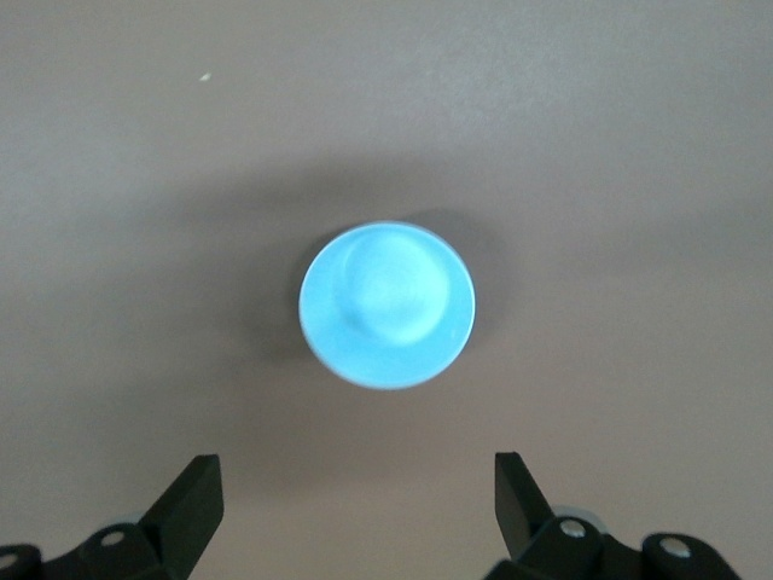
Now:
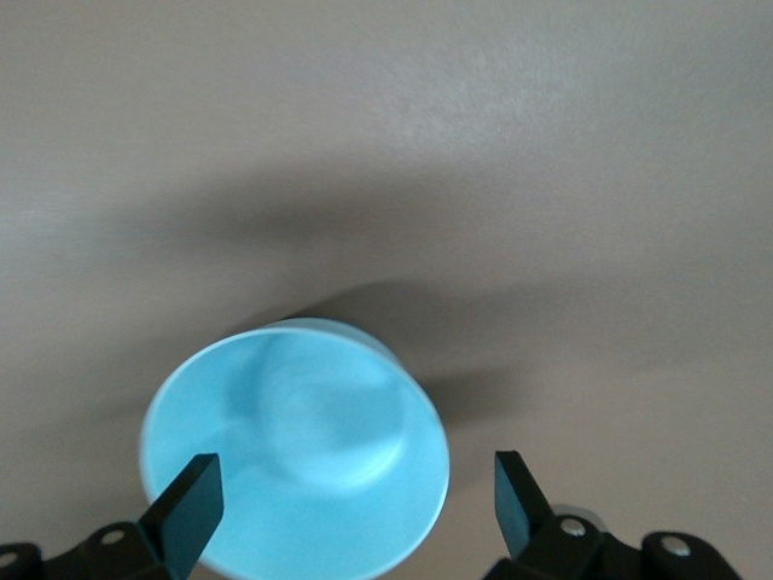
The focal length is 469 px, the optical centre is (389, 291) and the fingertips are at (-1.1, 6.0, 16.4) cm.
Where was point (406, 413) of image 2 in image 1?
[447, 291]
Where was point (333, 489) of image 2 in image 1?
[398, 340]
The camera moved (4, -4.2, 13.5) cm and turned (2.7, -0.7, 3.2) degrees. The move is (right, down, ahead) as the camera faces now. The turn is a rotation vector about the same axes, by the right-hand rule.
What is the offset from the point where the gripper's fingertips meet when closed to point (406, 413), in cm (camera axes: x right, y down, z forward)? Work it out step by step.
Same point in image 1: (447, 291)
Lens distortion: small
Corrected for the turn = (447, 291) rotated by (-2.7, 0.7, -3.2) degrees = (453, 310)
Shift in y = 310 - 413 = -103 px
Pixels from centre = 310 - 291 = 19 px
Depth = (focal length · move down - pixels from centre · move ahead) / shift = (469 · (-4.2) - 19 · 13.5) / (-103) = (-1969.8 - 256.5) / (-103) = -2226.3 / (-103) = 21.6 cm
Right of the camera = (x - centre x) · depth / focal length = (406 - 389) · 21.6 / 469 = 0.8 cm
Down from the camera = (y - centre y) · depth / focal length = (413 - 291) · 21.6 / 469 = 5.6 cm
From the fingertips = (right, down, depth) - fingertips = (0.8, 5.6, 21.6) - (-1.1, 6.0, 16.4) = (1.9, -0.4, 5.2) cm
Between the fingers? no
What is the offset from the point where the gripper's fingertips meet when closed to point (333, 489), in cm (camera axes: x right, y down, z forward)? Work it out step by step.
Same point in image 1: (398, 340)
Lens distortion: small
Corrected for the turn = (398, 340) rotated by (-2.7, 0.7, -3.2) degrees = (407, 362)
Shift in y = 362 - 489 = -127 px
Pixels from centre = 362 - 291 = 71 px
Depth = (focal length · move down - pixels from centre · move ahead) / shift = (469 · (-4.2) - 71 · 13.5) / (-127) = (-1969.8 - 958.5) / (-127) = -2928.3 / (-127) = 23.1 cm
Right of the camera = (x - centre x) · depth / focal length = (333 - 389) · 23.1 / 469 = -2.8 cm
Down from the camera = (y - centre y) · depth / focal length = (489 - 291) · 23.1 / 469 = 9.8 cm
From the fingertips = (right, down, depth) - fingertips = (-2.8, 9.8, 23.1) - (-1.1, 6.0, 16.4) = (-1.7, 3.8, 6.7) cm
Between the fingers? no
